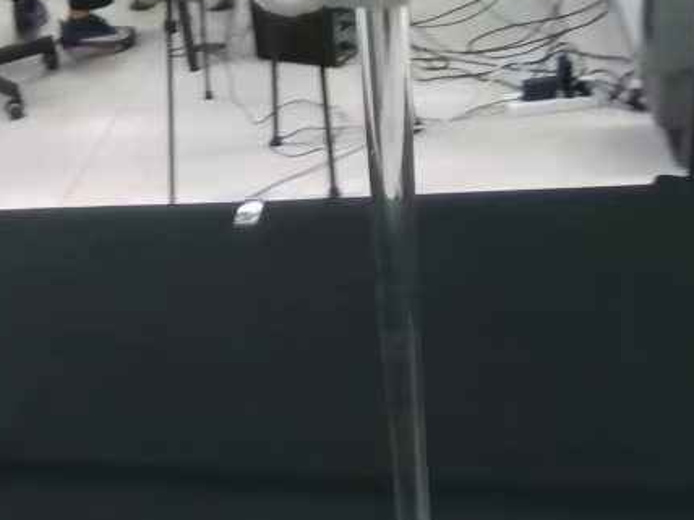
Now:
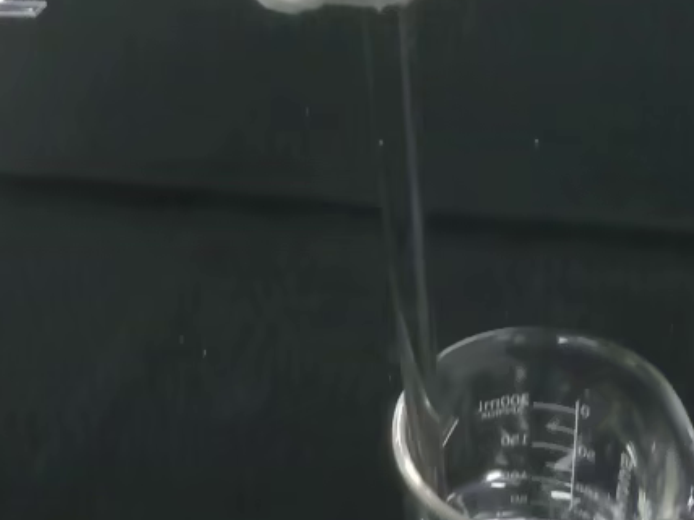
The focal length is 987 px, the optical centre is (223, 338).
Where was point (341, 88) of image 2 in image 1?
[110, 363]
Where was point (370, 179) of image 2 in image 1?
[132, 439]
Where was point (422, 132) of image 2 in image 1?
[169, 398]
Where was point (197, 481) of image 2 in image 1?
out of view
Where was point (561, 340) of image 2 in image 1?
out of view
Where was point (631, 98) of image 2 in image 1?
[314, 363]
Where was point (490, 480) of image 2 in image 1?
out of view
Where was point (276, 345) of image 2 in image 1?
out of view
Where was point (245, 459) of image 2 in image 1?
out of view
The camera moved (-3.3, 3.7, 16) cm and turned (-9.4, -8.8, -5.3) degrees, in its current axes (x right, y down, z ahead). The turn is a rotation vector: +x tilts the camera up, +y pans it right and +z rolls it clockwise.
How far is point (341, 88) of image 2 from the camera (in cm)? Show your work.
Match in image 1: (110, 363)
Lens distortion: small
Corrected for the turn = (110, 363) rotated by (9.4, 8.8, 5.3) degrees = (268, 197)
Disparity in y = 197 - 88 = 109 px
Pixels from centre = 197 - 338 = -141 px
Depth = (focal length * move down - pixels from centre * move ahead) / disparity = (987 * 3.7 - (-141) * 16) / 109 = (3651.9 - (-2256)) / 109 = 5907.9 / 109 = 54.2 cm
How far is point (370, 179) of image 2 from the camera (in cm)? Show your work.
Match in image 1: (132, 439)
Lens distortion: small
Corrected for the turn = (132, 439) rotated by (9.4, 8.8, 5.3) degrees = (283, 275)
Disparity in y = 275 - 179 = 96 px
Pixels from centre = 275 - 338 = -63 px
Depth = (focal length * move down - pixels from centre * move ahead) / disparity = (987 * 3.7 - (-63) * 16) / 96 = (3651.9 - (-1008)) / 96 = 4659.9 / 96 = 48.5 cm
